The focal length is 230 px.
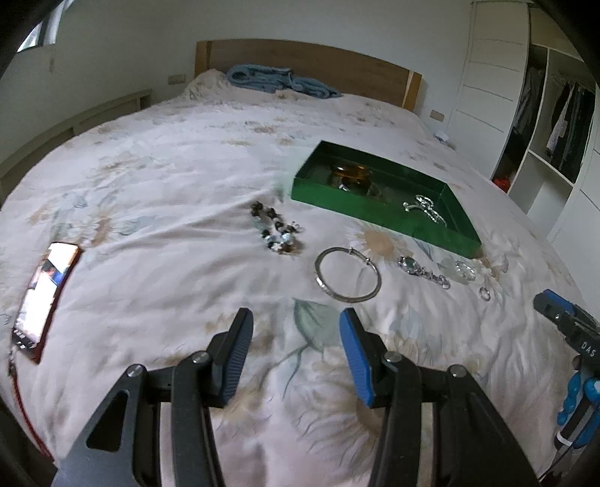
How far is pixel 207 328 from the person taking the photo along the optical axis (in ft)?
0.54

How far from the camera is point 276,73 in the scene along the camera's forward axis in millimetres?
1151

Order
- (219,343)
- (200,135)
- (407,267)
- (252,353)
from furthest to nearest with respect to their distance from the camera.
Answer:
(200,135) → (407,267) → (252,353) → (219,343)

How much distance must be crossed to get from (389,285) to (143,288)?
0.790 feet

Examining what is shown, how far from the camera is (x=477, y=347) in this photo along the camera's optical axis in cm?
17.1

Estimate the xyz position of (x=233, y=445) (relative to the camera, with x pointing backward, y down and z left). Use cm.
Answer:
(-10.8, 12.8, 4.2)

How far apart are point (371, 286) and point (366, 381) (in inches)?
6.29

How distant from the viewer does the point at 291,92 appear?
1209 mm

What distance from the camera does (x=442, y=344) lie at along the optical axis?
0.570 ft

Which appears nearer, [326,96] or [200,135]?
[200,135]

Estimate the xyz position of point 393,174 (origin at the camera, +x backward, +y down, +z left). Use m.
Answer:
(-0.444, -0.168, -0.207)

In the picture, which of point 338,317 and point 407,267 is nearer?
point 338,317

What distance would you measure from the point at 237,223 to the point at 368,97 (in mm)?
1826

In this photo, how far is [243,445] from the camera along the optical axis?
11.0 centimetres

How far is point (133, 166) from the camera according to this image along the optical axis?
1.095ft

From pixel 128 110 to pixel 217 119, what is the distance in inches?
51.86

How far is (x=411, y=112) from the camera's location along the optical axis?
153.7cm

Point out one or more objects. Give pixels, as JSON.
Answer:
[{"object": "bangle", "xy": [348, 274]}, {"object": "bead bracelet", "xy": [278, 232]}]
